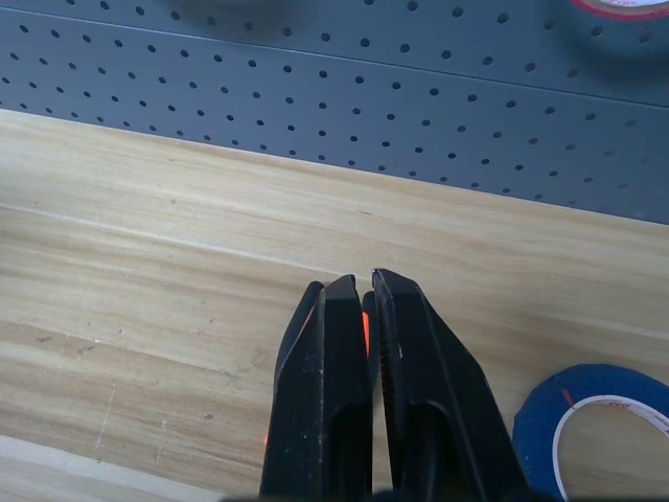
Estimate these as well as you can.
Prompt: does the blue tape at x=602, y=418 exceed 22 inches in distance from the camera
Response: Nope.

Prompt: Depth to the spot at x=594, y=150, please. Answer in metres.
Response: The spot at x=594, y=150 sits about 0.272 metres away.

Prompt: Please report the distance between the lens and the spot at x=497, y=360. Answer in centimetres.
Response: Roughly 24.3 centimetres.

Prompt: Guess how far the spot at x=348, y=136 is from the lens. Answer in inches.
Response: Maybe 12.0 inches.

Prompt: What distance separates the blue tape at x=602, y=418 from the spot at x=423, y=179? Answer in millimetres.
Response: I'd say 195 millimetres.

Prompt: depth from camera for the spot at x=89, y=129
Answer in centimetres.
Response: About 34.0 centimetres.

